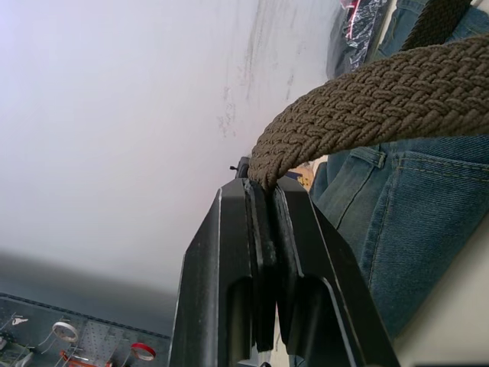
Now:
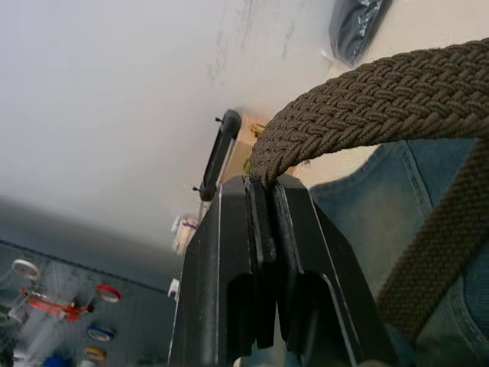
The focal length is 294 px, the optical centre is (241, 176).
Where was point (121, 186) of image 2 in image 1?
[149, 240]
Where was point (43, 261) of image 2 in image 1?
[81, 322]
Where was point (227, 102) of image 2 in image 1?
[240, 151]
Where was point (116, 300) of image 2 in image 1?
[151, 358]
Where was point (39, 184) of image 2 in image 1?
[74, 246]
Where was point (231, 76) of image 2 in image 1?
[241, 126]
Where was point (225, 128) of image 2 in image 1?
[239, 174]
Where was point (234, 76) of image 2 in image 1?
[243, 126]
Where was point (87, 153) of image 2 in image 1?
[116, 212]
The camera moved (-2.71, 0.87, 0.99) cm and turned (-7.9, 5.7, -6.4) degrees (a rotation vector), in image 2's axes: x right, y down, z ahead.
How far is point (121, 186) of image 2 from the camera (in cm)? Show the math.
In image 1: (149, 240)
Lens distortion: small
With the camera's turn undone = (149, 240) rotated by (7.9, -5.7, 6.4) degrees = (113, 188)
Parallax in x = 113 − 121 = -8 px, too small to triangulate
Estimated depth ≈ 87.3 cm
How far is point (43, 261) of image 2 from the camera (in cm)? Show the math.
In image 1: (81, 322)
Lens distortion: small
With the camera's turn undone = (81, 322) rotated by (7.9, -5.7, 6.4) degrees = (37, 262)
Parallax in x = 37 − 43 = -6 px, too small to triangulate
Estimated depth ≈ 92.5 cm
